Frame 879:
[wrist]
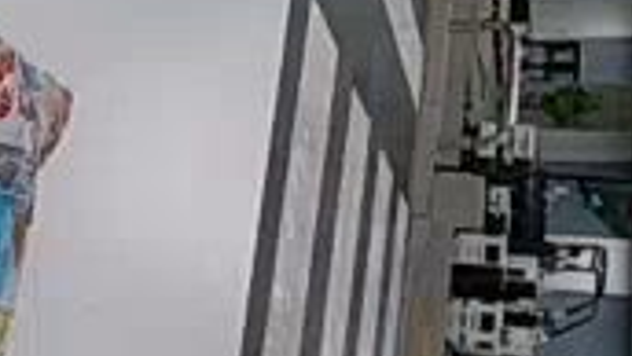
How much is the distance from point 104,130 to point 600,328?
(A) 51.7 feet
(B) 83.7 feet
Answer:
A
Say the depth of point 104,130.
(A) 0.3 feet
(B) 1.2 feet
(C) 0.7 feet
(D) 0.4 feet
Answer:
B
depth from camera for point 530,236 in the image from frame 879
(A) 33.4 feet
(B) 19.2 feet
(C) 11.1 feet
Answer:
A
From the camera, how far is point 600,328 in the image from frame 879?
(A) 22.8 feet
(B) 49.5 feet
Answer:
B
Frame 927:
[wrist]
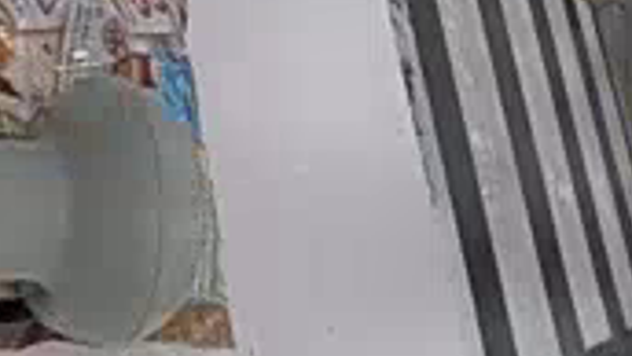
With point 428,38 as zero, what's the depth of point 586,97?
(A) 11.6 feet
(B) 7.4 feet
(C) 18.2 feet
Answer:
B
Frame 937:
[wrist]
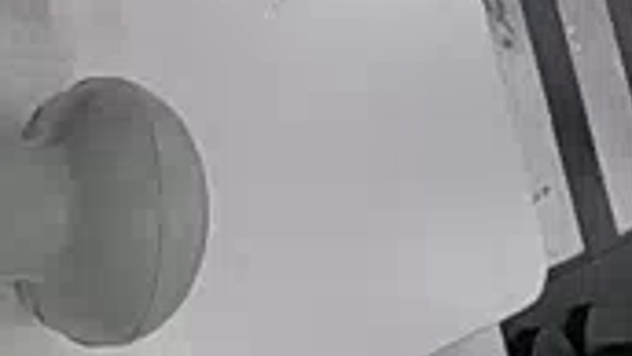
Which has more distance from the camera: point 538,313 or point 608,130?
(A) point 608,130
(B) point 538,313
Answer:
A
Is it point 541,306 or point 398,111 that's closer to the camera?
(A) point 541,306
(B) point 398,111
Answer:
B
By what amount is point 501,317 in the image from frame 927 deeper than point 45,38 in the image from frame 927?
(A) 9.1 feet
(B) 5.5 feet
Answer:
A
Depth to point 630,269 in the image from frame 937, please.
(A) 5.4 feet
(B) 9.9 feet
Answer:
B
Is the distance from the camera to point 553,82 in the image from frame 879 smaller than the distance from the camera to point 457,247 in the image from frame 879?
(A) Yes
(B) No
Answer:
B
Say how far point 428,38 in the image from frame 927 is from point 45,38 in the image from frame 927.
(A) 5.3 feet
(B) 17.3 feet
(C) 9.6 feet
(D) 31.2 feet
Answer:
C
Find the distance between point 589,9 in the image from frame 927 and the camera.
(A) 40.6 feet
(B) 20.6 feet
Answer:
B
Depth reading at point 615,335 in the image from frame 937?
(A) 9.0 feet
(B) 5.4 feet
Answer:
A
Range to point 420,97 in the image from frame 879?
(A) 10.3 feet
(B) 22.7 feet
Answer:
B
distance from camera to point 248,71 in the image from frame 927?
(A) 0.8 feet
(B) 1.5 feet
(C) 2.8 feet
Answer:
B
